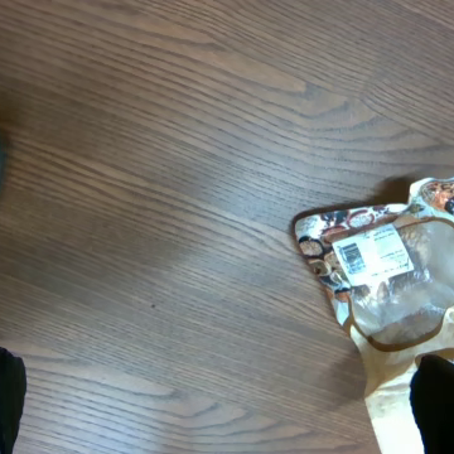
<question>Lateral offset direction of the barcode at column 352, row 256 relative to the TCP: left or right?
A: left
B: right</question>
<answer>B</answer>
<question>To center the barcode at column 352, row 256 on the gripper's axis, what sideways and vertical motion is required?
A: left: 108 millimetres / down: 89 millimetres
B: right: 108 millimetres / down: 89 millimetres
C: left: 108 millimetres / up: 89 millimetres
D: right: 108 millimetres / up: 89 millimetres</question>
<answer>B</answer>
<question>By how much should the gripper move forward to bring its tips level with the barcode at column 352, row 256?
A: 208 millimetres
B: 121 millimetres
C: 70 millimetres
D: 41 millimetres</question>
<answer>A</answer>
